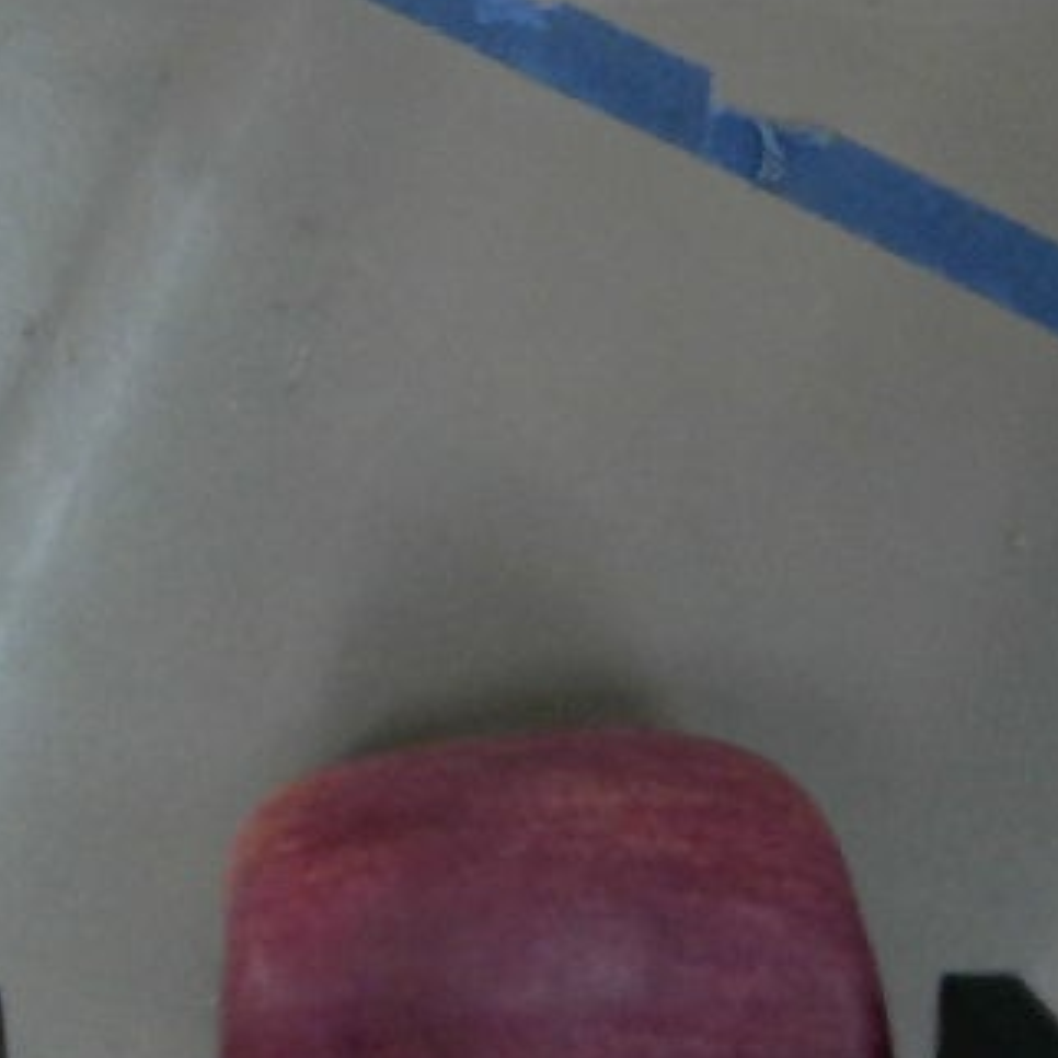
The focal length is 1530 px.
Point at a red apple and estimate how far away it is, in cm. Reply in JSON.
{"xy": [556, 993], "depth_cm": 13.6}
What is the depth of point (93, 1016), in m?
0.201
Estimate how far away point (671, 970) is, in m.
0.136
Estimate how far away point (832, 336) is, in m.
0.189
